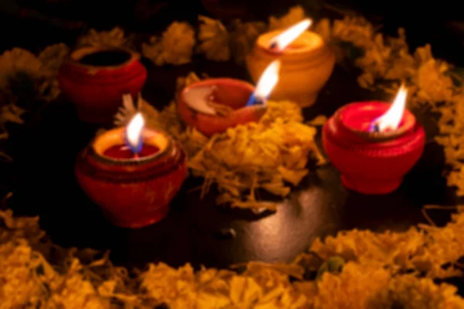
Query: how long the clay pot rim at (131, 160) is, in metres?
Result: about 0.05 m
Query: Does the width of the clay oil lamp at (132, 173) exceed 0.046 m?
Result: yes
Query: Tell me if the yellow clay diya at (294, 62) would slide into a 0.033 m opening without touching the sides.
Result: no
